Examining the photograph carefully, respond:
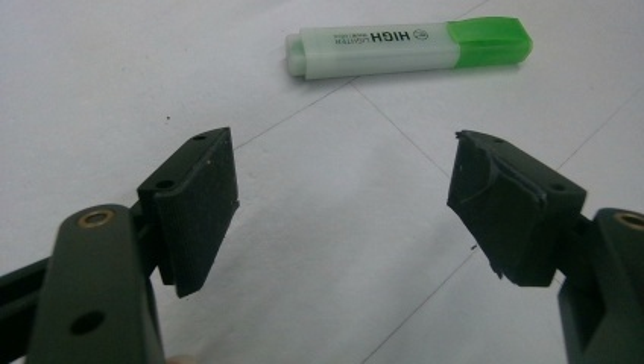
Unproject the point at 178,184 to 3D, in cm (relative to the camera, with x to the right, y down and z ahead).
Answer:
(-3.3, 0.0, 7.5)

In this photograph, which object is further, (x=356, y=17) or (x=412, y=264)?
(x=356, y=17)

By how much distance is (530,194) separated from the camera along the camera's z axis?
7.4 cm

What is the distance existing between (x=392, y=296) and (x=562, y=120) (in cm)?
12.2

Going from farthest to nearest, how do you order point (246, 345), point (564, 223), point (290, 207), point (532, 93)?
point (532, 93)
point (290, 207)
point (246, 345)
point (564, 223)

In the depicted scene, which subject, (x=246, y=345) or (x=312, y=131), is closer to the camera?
(x=246, y=345)

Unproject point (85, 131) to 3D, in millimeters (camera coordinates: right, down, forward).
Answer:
(-99, -22, 137)

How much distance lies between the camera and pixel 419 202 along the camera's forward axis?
13.3cm

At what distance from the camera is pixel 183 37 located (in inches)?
6.48

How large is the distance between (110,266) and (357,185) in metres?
0.09

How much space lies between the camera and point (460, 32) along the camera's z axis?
0.16 meters

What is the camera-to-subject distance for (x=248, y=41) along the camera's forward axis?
0.17m

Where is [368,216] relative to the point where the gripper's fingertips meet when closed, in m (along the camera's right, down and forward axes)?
(0.013, 0.018, 0.022)

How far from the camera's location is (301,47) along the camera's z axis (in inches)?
5.87

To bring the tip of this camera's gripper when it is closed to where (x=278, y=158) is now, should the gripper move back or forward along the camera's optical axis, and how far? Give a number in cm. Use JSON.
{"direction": "forward", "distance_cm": 3.0}

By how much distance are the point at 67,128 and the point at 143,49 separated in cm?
5.2

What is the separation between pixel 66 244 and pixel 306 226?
0.08m

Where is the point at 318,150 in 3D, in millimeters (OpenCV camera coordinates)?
(-2, -13, 141)

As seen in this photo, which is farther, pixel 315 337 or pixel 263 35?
pixel 263 35

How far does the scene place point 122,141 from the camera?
0.448 feet

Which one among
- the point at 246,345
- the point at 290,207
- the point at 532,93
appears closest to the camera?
the point at 246,345

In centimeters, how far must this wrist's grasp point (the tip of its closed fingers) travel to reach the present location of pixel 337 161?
3.2

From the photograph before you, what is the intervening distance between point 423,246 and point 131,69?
152 mm

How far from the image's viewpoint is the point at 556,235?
0.244 ft

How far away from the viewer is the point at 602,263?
6.2 centimetres

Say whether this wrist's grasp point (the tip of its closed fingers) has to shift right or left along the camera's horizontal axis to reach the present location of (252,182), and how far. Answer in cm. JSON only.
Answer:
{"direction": "left", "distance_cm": 3.2}

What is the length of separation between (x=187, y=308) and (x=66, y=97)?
11.0cm
